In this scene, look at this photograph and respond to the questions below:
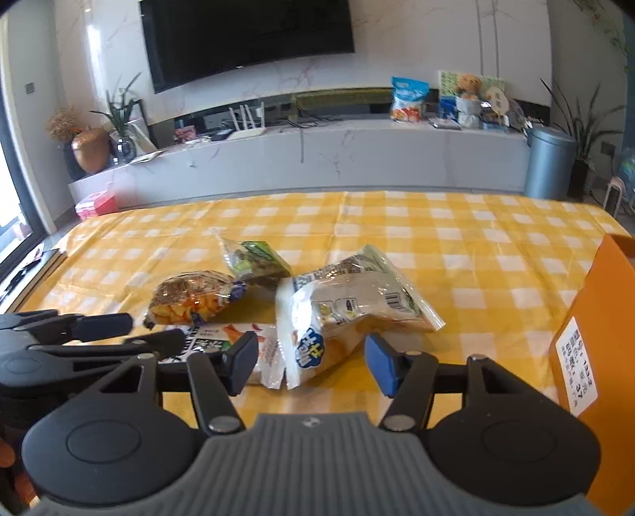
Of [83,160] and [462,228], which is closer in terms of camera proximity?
[462,228]

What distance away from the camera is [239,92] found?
4.756 feet

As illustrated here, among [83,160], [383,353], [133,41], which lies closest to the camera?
[383,353]

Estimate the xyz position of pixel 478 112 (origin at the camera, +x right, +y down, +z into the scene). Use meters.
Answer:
(0.838, -0.781, 1.190)

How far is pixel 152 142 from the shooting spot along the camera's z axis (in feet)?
5.647

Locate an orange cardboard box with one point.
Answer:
[595, 337]

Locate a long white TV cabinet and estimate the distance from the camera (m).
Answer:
(318,159), 1.388 m

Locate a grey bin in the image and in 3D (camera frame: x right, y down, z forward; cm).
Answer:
[550, 163], at (108.5, -47.5, 97.5)

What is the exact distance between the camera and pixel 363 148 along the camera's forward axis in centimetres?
132.4

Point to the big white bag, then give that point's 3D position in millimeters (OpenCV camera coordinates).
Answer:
[349,302], at (25, 23, 200)

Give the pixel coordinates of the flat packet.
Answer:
(262, 345)

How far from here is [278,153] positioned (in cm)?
139.6

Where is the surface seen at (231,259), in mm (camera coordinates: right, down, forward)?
(-70, -7, 249)

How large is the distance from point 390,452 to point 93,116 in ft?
8.192

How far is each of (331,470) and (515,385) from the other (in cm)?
5.8

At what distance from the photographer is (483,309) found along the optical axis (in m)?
0.232

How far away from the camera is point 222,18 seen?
1.090m

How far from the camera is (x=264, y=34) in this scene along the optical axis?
1145 mm

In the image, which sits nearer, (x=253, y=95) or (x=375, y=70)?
(x=375, y=70)

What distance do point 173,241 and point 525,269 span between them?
0.454 m

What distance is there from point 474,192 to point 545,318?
1.347 metres

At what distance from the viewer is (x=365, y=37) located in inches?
45.75
